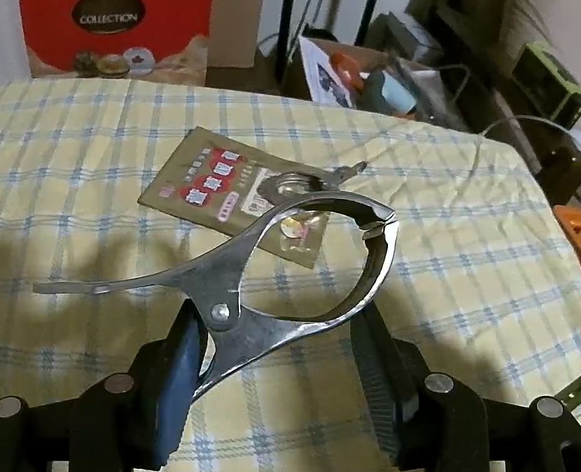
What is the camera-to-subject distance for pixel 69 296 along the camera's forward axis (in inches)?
7.83

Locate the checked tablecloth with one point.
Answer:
[29, 183]

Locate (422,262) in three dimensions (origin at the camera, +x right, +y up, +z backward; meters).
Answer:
(0.095, -0.020, -0.268)

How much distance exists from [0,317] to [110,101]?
0.699ft

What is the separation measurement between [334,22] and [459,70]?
43.4cm

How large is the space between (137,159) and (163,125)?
4.6 cm

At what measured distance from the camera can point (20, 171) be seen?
0.24 meters

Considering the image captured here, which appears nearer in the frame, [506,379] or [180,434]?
[180,434]

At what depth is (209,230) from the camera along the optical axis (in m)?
0.25

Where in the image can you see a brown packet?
[237, 195]

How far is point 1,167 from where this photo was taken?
24.0 centimetres

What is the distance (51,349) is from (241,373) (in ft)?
0.35

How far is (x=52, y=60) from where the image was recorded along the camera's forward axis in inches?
19.43

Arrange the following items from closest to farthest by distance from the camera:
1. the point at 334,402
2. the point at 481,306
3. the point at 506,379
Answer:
1. the point at 334,402
2. the point at 506,379
3. the point at 481,306

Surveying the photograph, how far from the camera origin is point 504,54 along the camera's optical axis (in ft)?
2.09

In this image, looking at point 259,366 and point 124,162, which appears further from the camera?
point 124,162

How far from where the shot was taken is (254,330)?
10.4 centimetres

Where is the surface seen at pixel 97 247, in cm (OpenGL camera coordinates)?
(-12.0, -0.9, -22.2)

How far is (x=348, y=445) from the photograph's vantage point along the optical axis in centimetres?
18.2
